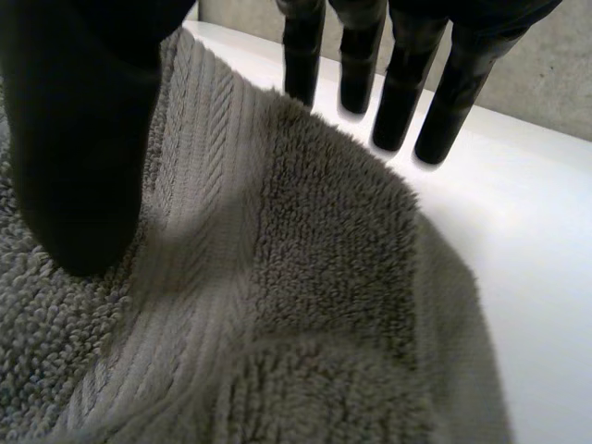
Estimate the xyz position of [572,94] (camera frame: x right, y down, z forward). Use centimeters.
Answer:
(33.4, -14.9, 43.2)

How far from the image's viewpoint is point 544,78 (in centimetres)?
44.4

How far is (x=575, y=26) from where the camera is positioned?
0.411 meters

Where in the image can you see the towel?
(304,304)

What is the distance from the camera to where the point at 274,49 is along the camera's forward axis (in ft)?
2.016

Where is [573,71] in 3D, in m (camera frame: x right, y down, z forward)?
(0.329, -0.173, 0.424)

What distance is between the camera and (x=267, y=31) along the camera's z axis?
0.699 meters

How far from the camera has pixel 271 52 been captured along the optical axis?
59.4 cm

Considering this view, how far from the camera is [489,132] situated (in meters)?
0.392

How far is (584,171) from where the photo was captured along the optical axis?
0.336m

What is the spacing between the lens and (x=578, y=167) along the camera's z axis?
1.115 ft
